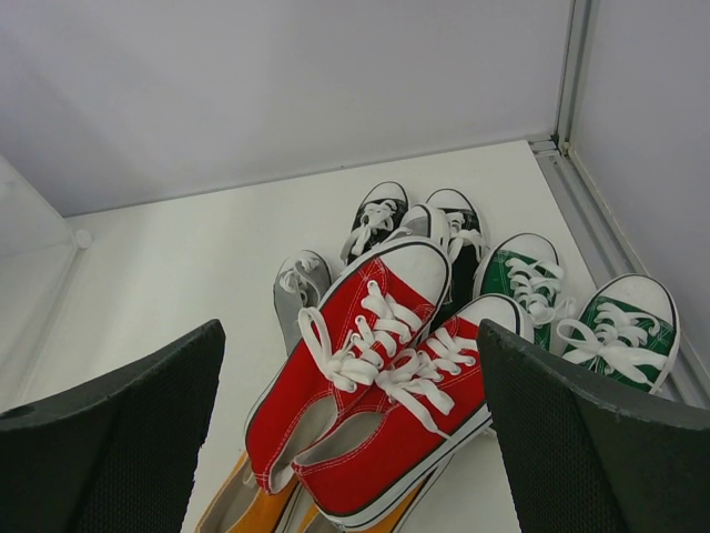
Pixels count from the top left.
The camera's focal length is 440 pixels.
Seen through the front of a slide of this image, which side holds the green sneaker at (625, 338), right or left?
right
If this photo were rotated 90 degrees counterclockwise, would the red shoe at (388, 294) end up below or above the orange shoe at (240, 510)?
above
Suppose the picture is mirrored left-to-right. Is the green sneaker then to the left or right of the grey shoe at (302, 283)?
left
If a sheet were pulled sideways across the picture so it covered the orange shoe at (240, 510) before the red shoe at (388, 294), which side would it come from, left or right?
left
